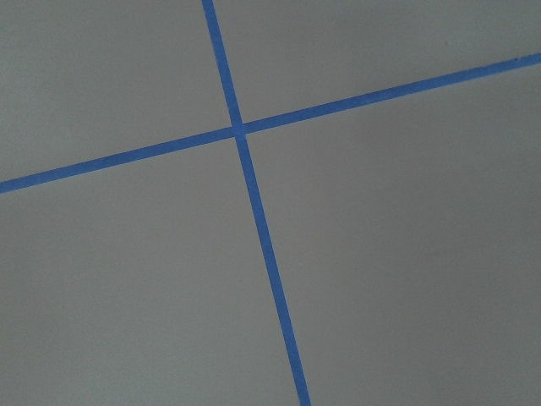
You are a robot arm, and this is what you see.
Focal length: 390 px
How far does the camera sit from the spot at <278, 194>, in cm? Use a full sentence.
Along the camera's viewing axis, the spot at <278, 194> is 35.1 cm out.
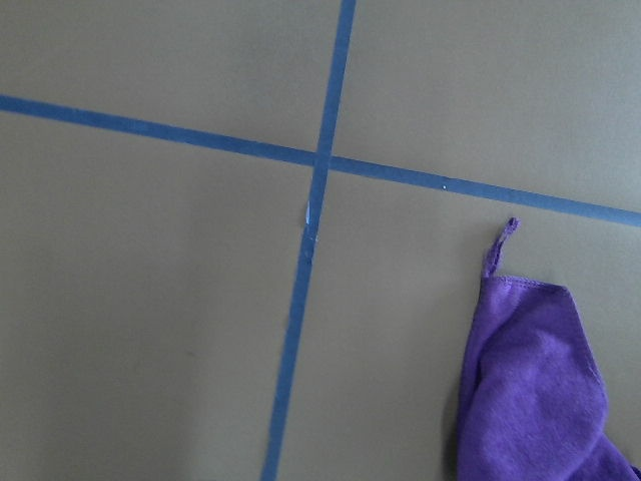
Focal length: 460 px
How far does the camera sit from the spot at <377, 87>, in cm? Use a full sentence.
Along the camera's viewing axis, the spot at <377, 87> is 32.0 cm out.
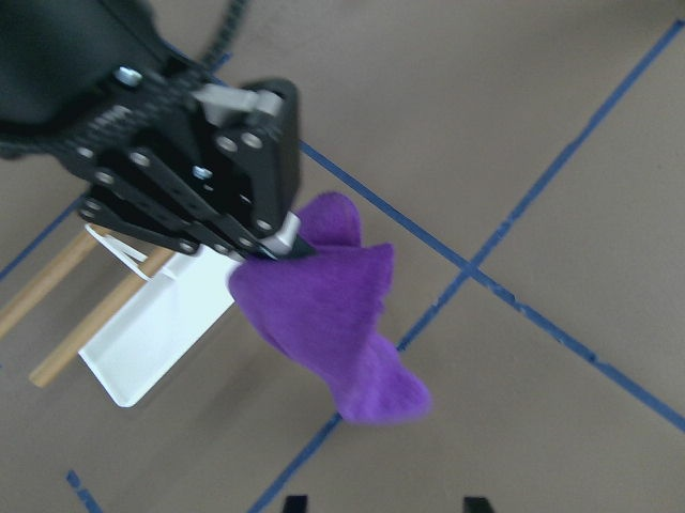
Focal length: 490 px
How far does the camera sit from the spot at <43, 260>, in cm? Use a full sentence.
Along the camera's viewing axis, the spot at <43, 260> is 56.6 cm out.
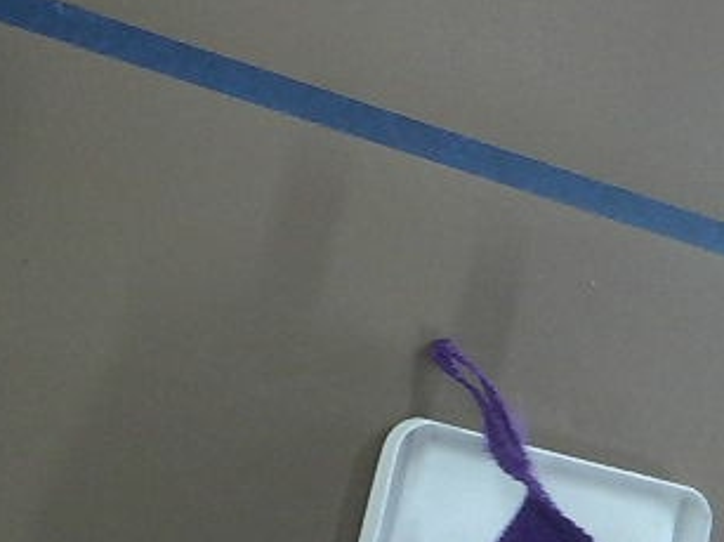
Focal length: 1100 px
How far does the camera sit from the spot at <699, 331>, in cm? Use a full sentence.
Along the camera's viewing axis, the spot at <699, 331> is 34.8 cm out.
